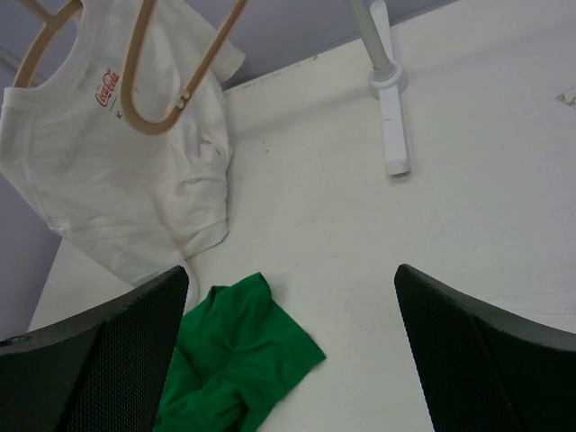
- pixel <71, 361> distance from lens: 7.5 centimeters
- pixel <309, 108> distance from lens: 63.8 centimeters
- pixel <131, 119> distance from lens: 37.3 centimeters
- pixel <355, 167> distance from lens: 53.5 centimeters
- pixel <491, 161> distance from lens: 44.3 centimeters
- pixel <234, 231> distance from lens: 59.3 centimeters
